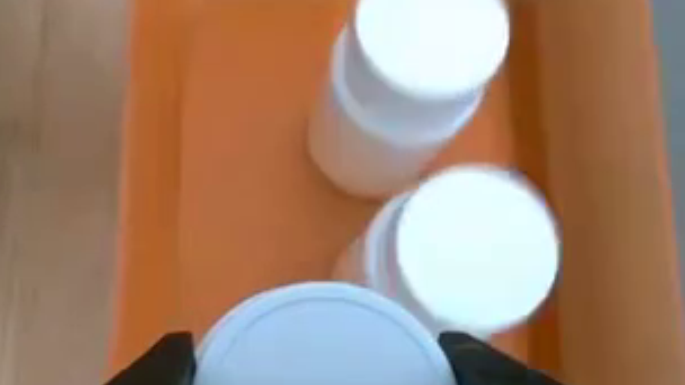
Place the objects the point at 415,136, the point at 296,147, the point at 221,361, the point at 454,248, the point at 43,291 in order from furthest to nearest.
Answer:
the point at 296,147
the point at 43,291
the point at 415,136
the point at 454,248
the point at 221,361

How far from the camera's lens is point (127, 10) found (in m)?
0.24

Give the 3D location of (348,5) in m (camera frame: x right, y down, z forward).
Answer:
(0.001, -0.063, 0.256)

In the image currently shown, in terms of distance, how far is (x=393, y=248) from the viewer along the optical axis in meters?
0.16

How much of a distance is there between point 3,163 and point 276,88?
0.09 m

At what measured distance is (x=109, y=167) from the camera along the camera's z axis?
0.23 meters

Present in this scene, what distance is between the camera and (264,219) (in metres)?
0.23

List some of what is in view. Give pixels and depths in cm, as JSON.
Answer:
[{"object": "orange basket", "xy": [161, 167], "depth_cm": 22.2}]

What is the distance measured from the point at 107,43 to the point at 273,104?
0.06m

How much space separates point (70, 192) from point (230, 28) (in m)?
0.08

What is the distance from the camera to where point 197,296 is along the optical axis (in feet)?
0.72

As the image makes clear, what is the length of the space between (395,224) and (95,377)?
0.10m

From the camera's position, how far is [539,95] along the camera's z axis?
241 mm

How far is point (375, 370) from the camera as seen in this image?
9.5 cm

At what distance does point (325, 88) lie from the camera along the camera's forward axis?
20.2cm

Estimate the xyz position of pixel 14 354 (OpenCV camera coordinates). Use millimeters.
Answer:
(-97, 48, 205)

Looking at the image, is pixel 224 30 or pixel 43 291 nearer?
pixel 43 291

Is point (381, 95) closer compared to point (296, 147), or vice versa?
point (381, 95)
